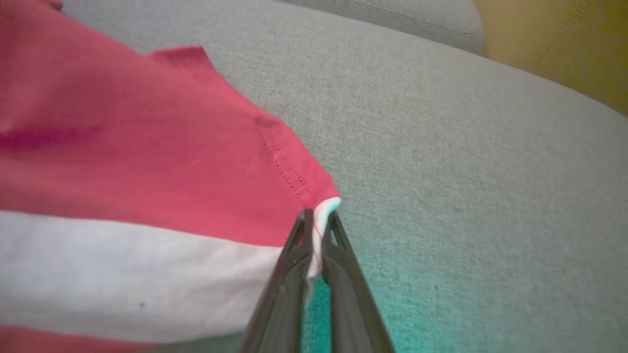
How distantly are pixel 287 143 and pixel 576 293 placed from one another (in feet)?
0.576

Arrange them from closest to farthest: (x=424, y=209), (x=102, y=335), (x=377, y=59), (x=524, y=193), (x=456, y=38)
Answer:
1. (x=102, y=335)
2. (x=424, y=209)
3. (x=524, y=193)
4. (x=377, y=59)
5. (x=456, y=38)

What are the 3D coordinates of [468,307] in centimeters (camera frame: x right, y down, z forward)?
(7.0, 5.0, 10.9)

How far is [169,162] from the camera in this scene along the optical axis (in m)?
0.117

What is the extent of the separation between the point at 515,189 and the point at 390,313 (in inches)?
4.65

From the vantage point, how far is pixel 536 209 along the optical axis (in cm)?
14.4

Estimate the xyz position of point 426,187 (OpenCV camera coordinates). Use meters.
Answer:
(0.063, -0.005, 0.136)

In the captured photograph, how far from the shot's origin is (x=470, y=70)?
0.702 feet

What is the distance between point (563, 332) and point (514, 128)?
0.141 meters

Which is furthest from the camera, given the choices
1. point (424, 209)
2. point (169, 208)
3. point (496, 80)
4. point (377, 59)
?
point (496, 80)

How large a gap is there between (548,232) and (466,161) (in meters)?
0.062

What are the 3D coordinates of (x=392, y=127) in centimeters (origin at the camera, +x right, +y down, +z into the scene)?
(4.9, -4.4, 15.4)

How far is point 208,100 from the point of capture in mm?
133

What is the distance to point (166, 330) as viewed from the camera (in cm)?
8.5

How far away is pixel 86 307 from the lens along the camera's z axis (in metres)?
0.081

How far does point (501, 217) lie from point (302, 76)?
15.0 cm

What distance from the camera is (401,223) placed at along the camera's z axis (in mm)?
122

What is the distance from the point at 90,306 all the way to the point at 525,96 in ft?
1.065

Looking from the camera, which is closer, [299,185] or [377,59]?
[299,185]

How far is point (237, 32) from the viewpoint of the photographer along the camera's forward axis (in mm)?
178

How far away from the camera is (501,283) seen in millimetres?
117

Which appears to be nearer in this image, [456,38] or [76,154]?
[76,154]
